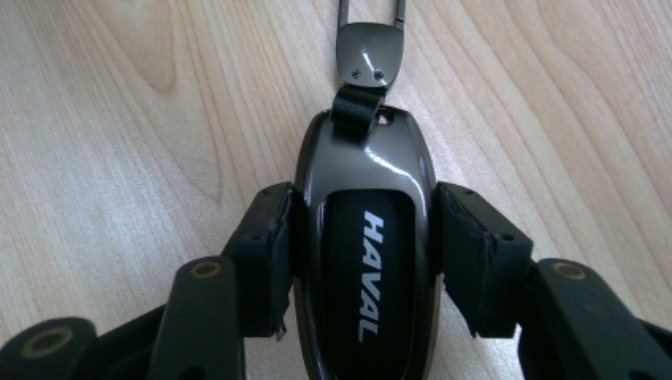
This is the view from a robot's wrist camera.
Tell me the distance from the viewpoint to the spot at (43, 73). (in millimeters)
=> 114 mm
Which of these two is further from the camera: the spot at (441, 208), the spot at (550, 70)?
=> the spot at (550, 70)
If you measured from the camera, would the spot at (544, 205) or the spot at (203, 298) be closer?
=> the spot at (203, 298)
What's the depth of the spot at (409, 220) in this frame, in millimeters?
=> 81 mm
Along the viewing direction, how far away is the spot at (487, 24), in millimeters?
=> 113 mm
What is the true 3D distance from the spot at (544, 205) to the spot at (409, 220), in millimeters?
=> 57 mm
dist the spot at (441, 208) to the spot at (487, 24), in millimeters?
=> 69 mm
